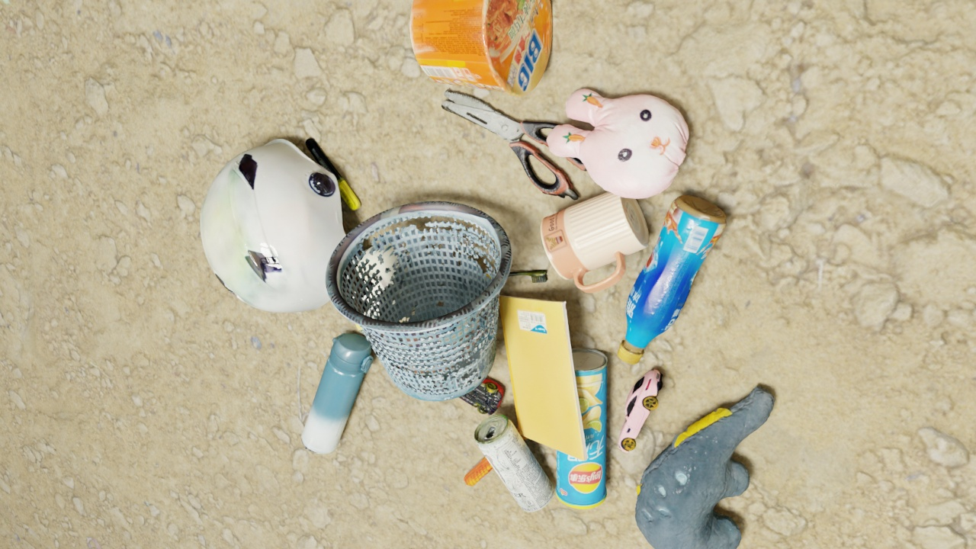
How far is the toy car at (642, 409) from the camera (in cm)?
91.0
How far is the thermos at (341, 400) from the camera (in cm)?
111.8
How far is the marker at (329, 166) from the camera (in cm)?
101.4
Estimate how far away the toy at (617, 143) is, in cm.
79.8
